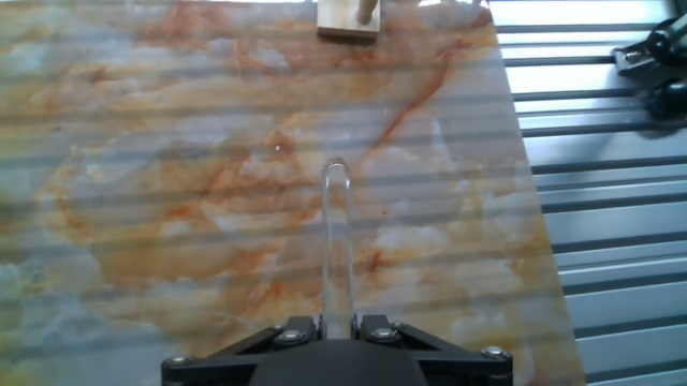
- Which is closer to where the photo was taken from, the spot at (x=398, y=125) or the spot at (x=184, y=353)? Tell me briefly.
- The spot at (x=184, y=353), it seems.
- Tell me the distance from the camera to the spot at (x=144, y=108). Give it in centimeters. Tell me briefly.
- Approximately 45.1cm.
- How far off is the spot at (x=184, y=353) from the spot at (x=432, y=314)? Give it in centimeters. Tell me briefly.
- They're about 21.5cm apart.
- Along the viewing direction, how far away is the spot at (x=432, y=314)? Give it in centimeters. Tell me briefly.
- About 43.6cm from the camera.
